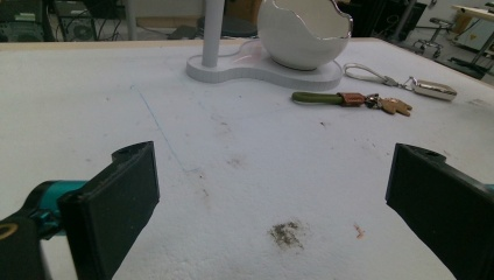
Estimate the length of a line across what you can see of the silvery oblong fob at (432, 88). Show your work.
True size ≈ 6.9 cm
Edge pixels: (411, 84), (455, 94)
Size in pixels = sqrt((455 - 411)^2 + (94 - 84)^2) = 45 px
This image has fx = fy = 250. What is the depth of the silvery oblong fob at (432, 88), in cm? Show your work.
Depth = focal length * true size / size in pixels = 250 * 6.9 / 45 = 38.3 cm
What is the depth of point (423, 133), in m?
0.31
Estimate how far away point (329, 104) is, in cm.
33.0
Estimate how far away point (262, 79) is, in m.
0.35
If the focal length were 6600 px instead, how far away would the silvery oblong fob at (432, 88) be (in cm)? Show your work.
Depth = focal length * true size / size in pixels = 6600 * 6.9 / 45 = 1012.0 cm
